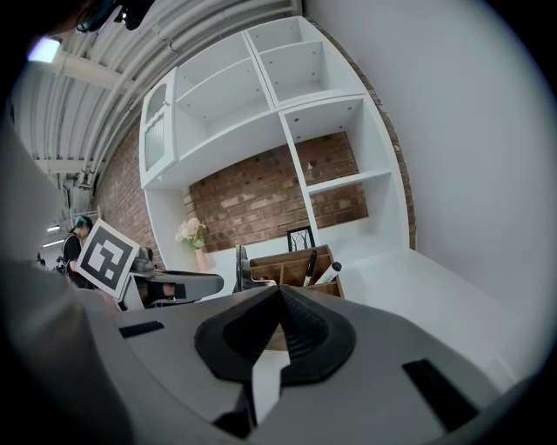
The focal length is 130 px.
How much distance separates the camera from the spot at (370, 289)? 9.3 inches from the camera.
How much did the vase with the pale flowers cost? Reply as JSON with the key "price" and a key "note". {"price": null, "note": "The photo can't show what the vase cost."}
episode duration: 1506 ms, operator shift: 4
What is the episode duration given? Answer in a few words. 1506 ms
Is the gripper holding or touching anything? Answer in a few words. Nothing that can be seen
In this picture, how far from the camera is the spot at (205, 240)? The camera is 32.0 inches from the spot at (205, 240).
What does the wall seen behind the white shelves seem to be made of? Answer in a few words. Reddish-brown brick
distance from camera to the container seen at (292, 263)? Roughly 9.8 inches.
